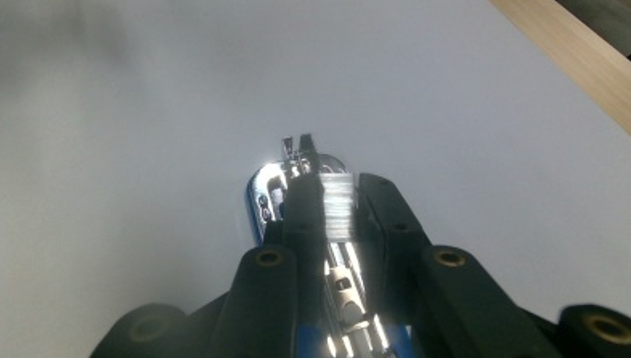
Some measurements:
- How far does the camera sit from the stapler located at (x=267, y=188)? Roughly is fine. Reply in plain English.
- The depth of the stapler located at (x=267, y=188) is 18 cm.
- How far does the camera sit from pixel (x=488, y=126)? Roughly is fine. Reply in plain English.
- Relative to the camera, pixel (x=488, y=126) sits at a depth of 23 cm.
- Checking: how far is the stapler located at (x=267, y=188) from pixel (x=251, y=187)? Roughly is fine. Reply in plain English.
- As the crow flies, the stapler located at (x=267, y=188) to pixel (x=251, y=187) is 1 cm.
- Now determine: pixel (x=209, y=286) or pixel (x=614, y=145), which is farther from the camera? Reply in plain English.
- Of pixel (x=209, y=286) and pixel (x=614, y=145), the one with the larger depth is pixel (x=614, y=145).
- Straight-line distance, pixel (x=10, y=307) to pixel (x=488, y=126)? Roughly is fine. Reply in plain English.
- The distance separating pixel (x=10, y=307) and pixel (x=488, y=126) is roughly 28 cm.
